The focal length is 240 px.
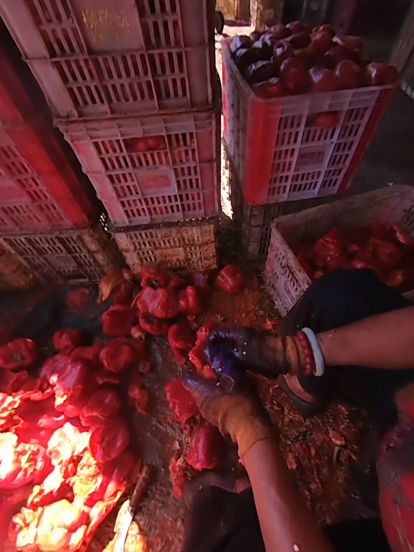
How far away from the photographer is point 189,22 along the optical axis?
40.3 centimetres

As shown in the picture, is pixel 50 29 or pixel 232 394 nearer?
pixel 232 394

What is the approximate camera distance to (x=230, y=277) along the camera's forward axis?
2.905ft

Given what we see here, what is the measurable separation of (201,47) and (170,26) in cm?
5.6

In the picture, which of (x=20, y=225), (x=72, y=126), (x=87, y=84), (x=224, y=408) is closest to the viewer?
(x=224, y=408)

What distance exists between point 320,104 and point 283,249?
35.5 cm

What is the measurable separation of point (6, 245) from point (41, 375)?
42.3cm

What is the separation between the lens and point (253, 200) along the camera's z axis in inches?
30.25

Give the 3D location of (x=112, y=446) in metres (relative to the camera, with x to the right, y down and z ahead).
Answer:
(-0.235, 0.432, 0.625)

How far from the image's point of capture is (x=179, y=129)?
53.8 centimetres

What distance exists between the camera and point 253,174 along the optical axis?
69.9cm

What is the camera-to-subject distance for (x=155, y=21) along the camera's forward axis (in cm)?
40.1

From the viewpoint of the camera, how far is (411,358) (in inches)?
12.21

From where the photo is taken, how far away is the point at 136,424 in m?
0.705

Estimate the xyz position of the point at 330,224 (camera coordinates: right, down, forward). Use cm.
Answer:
(43.0, -17.7, 81.5)

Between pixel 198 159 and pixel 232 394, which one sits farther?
pixel 198 159

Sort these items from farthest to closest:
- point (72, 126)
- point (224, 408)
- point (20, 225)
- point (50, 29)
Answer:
point (20, 225)
point (72, 126)
point (50, 29)
point (224, 408)

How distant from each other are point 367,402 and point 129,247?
0.863 m

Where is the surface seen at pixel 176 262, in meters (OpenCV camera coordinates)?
(-0.111, -0.048, 0.911)

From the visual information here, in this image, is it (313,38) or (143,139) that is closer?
(143,139)

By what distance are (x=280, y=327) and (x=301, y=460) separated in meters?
0.343

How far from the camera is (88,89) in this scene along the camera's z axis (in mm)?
477

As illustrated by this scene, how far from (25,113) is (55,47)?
0.606 feet
